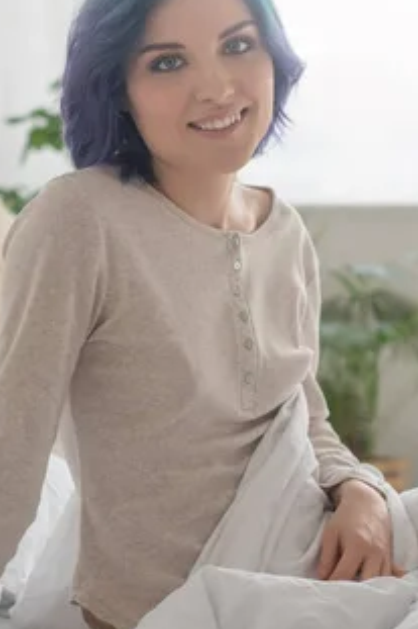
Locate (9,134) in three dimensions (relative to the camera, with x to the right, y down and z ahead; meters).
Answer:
(-0.50, -0.45, 4.29)

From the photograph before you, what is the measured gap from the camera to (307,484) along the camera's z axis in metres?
1.62

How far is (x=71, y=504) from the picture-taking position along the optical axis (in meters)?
1.65

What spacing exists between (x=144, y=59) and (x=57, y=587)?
0.50 metres

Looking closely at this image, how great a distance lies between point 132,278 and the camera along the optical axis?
1.57 m

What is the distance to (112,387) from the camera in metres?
1.58

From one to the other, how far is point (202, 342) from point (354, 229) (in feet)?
8.96

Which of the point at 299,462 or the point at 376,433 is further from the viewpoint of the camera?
the point at 376,433

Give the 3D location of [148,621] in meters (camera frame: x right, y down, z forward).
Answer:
(-0.05, 0.25, 1.40)

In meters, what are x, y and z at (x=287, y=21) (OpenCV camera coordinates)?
(0.19, -0.72, 4.24)

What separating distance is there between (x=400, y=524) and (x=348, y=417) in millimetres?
2292

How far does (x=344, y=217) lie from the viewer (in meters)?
4.29

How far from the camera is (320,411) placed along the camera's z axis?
1.80m

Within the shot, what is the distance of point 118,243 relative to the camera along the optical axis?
1565 mm

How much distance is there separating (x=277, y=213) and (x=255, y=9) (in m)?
0.23

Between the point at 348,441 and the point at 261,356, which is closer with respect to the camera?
the point at 261,356

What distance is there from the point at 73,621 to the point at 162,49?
539 mm

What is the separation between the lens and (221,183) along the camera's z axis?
5.51ft

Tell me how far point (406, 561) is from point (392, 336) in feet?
7.70

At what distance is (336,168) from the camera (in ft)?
14.1

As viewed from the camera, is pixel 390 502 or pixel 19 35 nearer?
pixel 390 502
